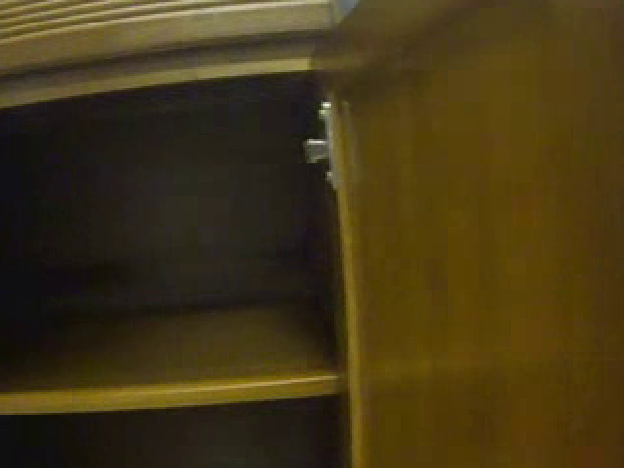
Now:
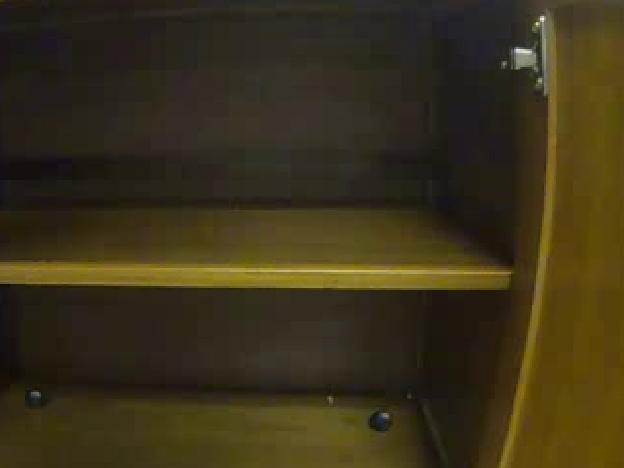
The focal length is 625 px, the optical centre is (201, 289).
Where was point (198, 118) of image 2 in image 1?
[63, 226]
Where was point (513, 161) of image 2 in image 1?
[336, 252]
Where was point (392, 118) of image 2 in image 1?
[253, 208]
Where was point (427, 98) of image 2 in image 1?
[287, 184]
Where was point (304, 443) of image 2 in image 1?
out of view
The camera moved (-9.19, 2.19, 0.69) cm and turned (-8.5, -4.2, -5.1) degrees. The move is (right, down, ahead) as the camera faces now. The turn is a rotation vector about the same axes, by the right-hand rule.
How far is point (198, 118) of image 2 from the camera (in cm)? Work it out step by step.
Same point in image 1: (63, 226)
Lens distortion: too large to triangulate
Estimated depth ≈ 68.0 cm
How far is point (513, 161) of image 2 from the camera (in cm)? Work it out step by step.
Same point in image 1: (336, 252)
Lens distortion: too large to triangulate
Estimated depth ≈ 38.6 cm
